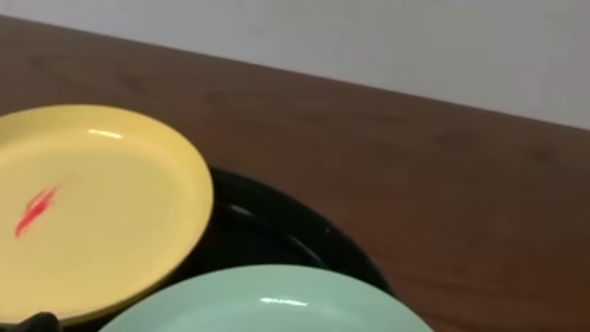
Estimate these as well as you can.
The depth of the surface at (x=312, y=187) is 443 mm.
The depth of the surface at (x=145, y=162) is 401 mm.
The depth of the surface at (x=66, y=235) is 345 mm.
